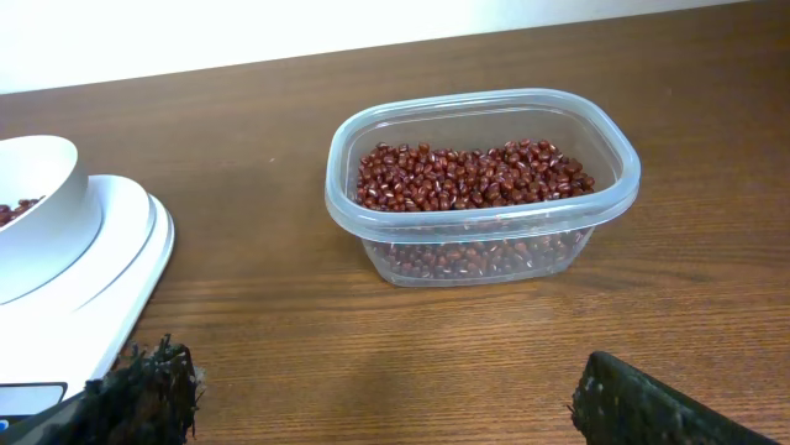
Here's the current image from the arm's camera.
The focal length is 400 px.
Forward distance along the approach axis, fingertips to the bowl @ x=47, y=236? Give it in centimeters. 11.9cm
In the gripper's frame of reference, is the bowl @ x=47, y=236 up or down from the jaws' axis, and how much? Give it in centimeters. down 2.6cm
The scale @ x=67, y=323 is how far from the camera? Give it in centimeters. 22.6cm
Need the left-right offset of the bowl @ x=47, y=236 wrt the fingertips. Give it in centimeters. left 18.7cm
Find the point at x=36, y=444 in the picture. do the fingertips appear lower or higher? higher
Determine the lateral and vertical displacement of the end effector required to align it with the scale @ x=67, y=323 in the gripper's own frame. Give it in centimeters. left 18.5cm, then down 7.5cm
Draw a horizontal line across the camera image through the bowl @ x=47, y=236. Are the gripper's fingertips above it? no
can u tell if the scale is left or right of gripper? left
